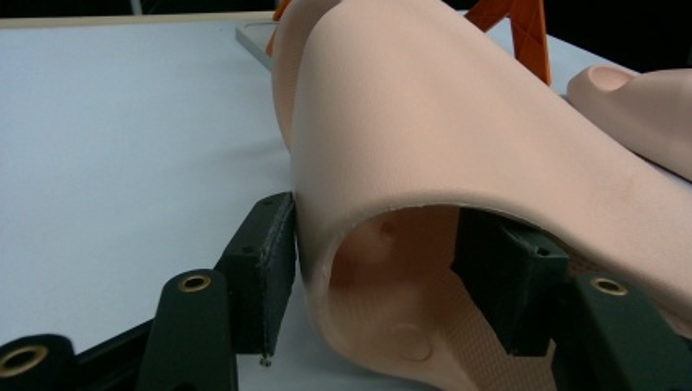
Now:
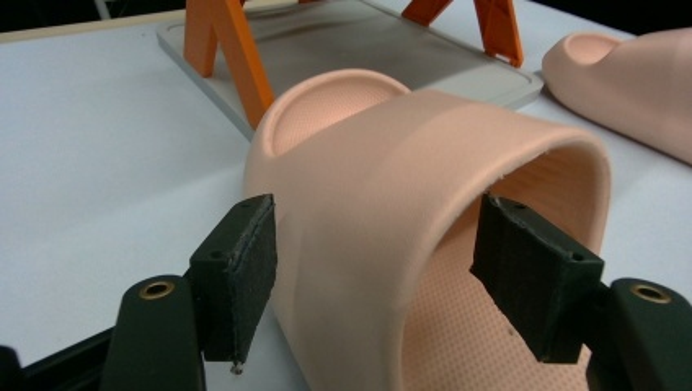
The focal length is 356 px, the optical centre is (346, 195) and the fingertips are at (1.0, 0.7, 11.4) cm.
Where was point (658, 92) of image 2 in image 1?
[666, 118]
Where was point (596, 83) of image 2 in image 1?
[614, 107]
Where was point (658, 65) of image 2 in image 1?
[667, 97]
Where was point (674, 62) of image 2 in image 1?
[680, 96]
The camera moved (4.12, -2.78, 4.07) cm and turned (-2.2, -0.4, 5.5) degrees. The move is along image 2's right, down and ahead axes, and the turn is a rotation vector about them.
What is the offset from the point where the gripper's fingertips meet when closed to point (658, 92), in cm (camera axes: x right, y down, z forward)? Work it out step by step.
In image 1: (666, 118)
Lens distortion: small
With the camera's turn undone = (666, 118) rotated by (2.2, 0.4, -5.5) degrees = (664, 72)
Shift in y = 72 - 92 = -20 px
Pixels from centre = 72 - 195 = -123 px
Depth = (focal length × move down - pixels from centre × move ahead) / shift = (356 × (-2.78) - (-123) × 4.07) / (-20) = (-989.68 - (-500.61)) / (-20) = -489.07 / (-20) = 24.5 cm
Right of the camera ≈ 21.8 cm
Down from the camera ≈ -7.2 cm
Offset = (right, down, depth) - fingertips = (21.8, -7.2, 24.5) - (1.0, 0.7, 11.4) = (20.8, -7.9, 13.1) cm
Would the fingertips close on that exact spot? no
